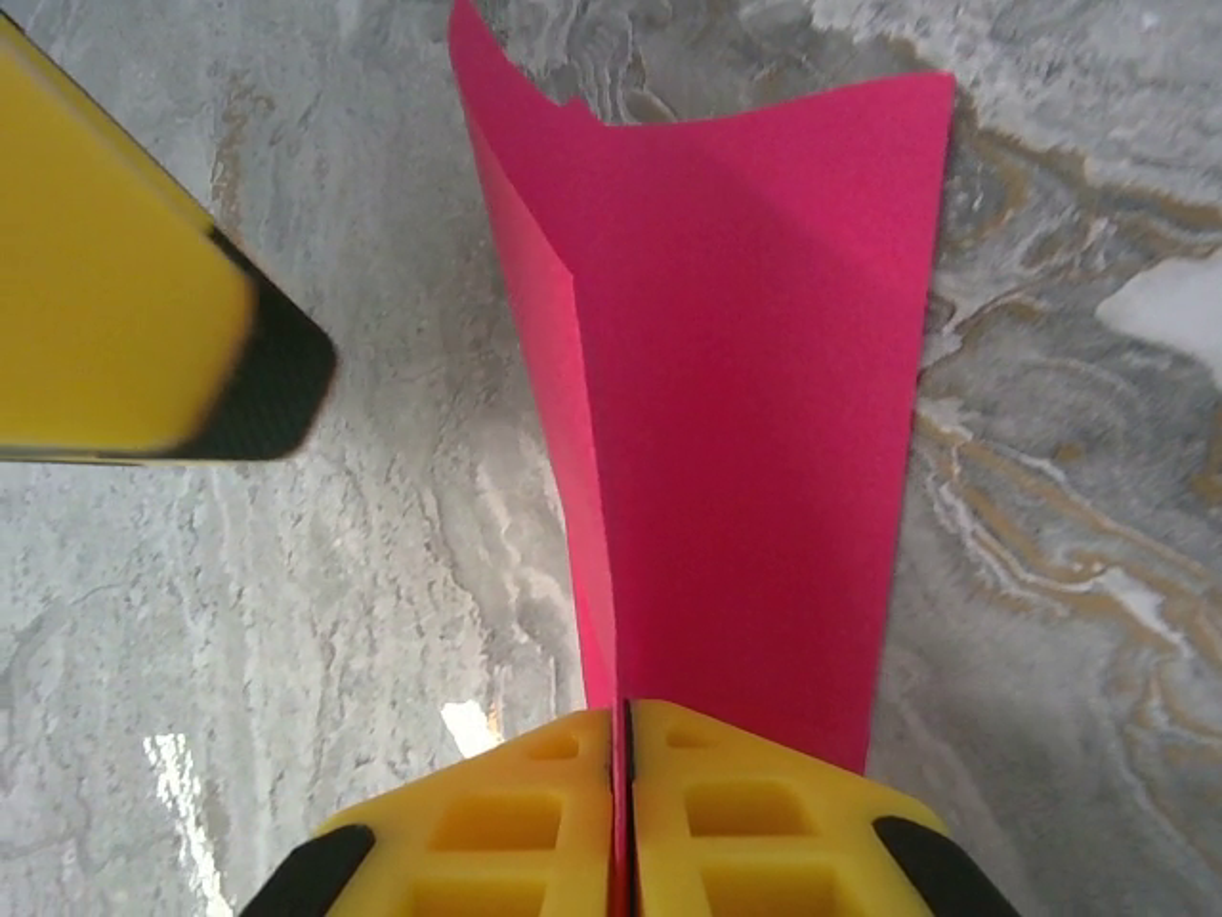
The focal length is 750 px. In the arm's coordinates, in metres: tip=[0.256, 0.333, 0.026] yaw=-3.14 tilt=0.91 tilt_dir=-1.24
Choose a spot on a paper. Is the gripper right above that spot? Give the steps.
Paper: at (718, 277)
Where the gripper would land: (651, 744)
Error right in the picture ≈ 0.016 m
Error up in the picture ≈ 0.069 m
Picture right, in the arm's axes = (cos(yaw), sin(yaw)) = (cos(-3.14), sin(-3.14)) = (-1.000, -0.002)
Picture up, in the arm's axes = (-sin(yaw), cos(yaw)) = (0.002, -1.000)
Move = error right × picture right + error up × picture up = 0.016 × (-1.000, -0.002) + 0.069 × (0.002, -1.000) = (-0.016, -0.069) m
Goal = tip + move = (0.256, 0.333) + (-0.016, -0.069) = (0.240, 0.264) m
Length of the move = √((-0.016)² + (-0.069)²) = 0.071 m
Lined up (within 0.02 m)? 0.071 ≥ 0.02, so no
